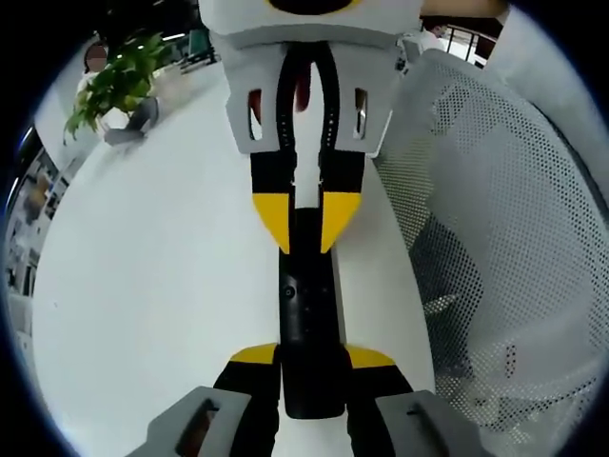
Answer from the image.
- How much farther from the camera is pixel (376,213) than pixel (380,296)? No need to be exact.
- Something like 33 mm.
- what depth is pixel (415,310) at
No need to be exact.
- Depth: 134 mm.
- Depth of pixel (373,229) minus depth of pixel (367,330)? No need to be exact.
- Pixel (373,229) is 36 mm farther back.
- Camera distance of pixel (281,307)? No need to be exact.
- I'd estimate 121 mm.
- Please tell me the depth of pixel (183,370) as seen from the camera. No need to be exact.
- Maybe 113 mm.
- What's the length of the vector from pixel (380,296) to pixel (373,229)? No need to be exact.
- They're about 57 mm apart.
- Give an estimate of the distance between pixel (281,307) and pixel (415,310). No need to be exact.
- About 99 mm.
- In three-dimensional space, how far apart are pixel (183,370) and pixel (376,213)? No need to be exact.
- Looks like 216 mm.
